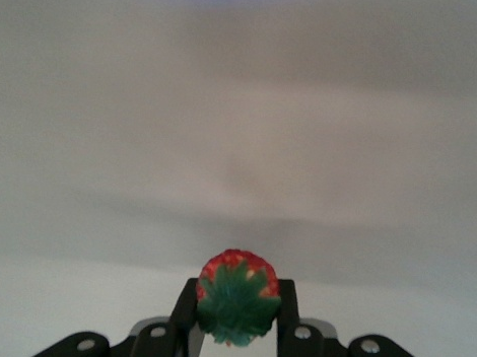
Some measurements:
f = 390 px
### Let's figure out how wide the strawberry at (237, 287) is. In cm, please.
2.8

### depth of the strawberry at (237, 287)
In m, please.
0.132

